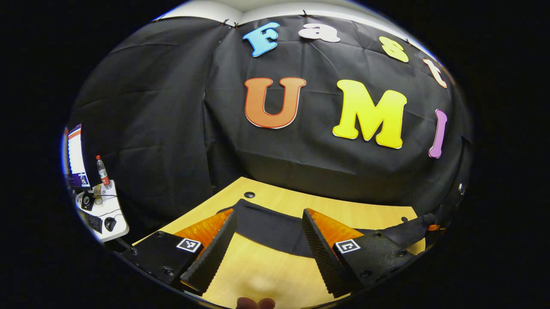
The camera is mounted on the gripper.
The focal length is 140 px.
Check which of pixel <248, 180> and pixel <267, 129> is farther from the camera.
Answer:
pixel <248, 180>
I'm trying to tell which is farther from the camera, pixel <273, 77> or pixel <233, 145>.
Answer:
pixel <233, 145>
What distance is pixel <350, 154> from the camera at? Measure in millimetres. Roughly is fine.
Answer:
513 mm
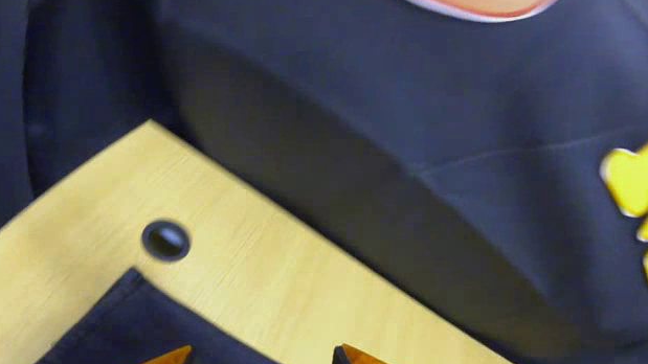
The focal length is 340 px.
Check which of pixel <275, 319> and pixel <537, 145> is farther from the camera.
Answer:
pixel <275, 319>
What distance is pixel <379, 82> from the camera at? Measure in millimetres. Roughly is fine.
Answer:
292 mm
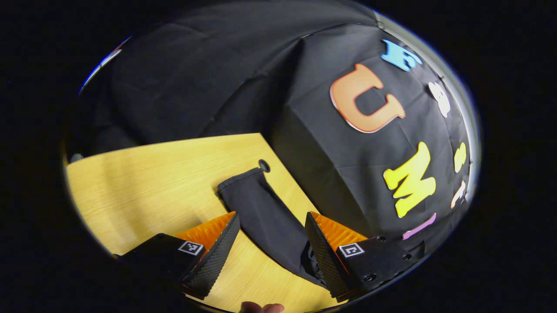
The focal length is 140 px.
Check which of pixel <306, 194> and pixel <347, 98> is farther from the camera.
Answer:
pixel <306, 194>
What distance is pixel <266, 115> from the camera at? Measure in millimetres. Roughly is fine.
Answer:
558 mm
